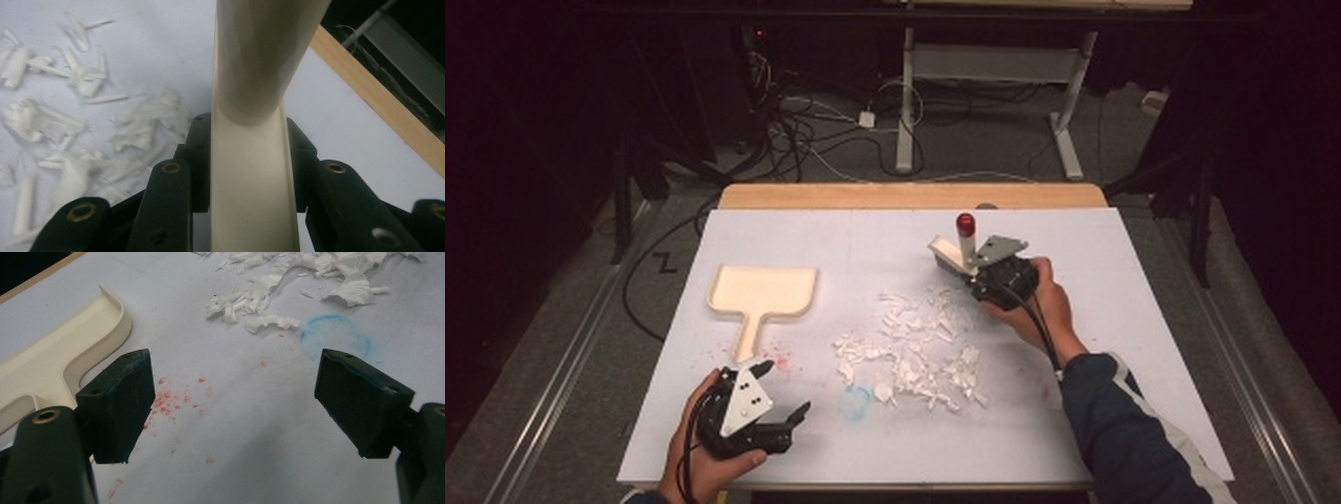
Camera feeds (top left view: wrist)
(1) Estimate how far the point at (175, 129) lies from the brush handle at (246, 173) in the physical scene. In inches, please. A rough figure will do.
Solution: 4 in.
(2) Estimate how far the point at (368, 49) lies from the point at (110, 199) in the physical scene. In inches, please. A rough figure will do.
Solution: 62 in.
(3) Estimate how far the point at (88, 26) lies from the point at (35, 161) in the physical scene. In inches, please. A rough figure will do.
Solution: 4 in.
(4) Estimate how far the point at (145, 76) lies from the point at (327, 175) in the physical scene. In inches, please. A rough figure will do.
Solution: 6 in.
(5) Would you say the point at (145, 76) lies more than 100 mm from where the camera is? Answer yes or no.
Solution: Yes.
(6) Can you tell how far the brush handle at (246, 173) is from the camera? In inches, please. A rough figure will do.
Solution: 3 in.
